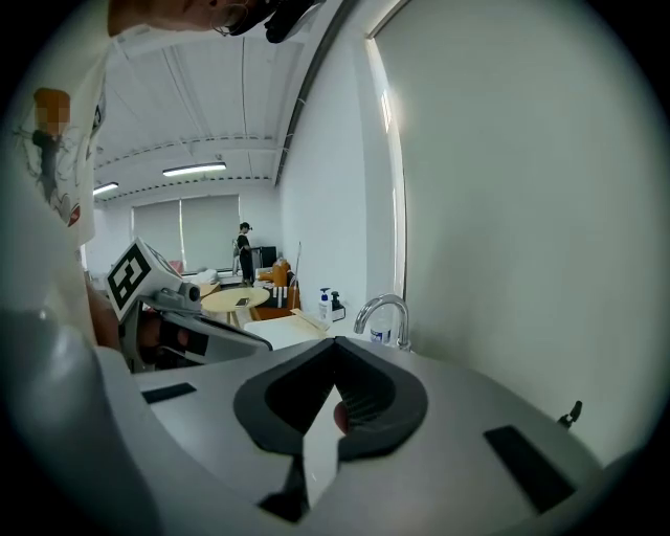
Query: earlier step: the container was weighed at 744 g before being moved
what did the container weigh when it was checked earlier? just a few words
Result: 744 g
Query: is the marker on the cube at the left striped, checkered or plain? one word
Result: checkered
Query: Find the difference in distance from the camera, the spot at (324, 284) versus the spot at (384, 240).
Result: 46.1 cm
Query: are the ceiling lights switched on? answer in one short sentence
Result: yes, the ceiling lights are on.
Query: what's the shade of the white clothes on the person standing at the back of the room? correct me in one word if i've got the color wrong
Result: black
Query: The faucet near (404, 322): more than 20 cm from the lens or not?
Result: Yes
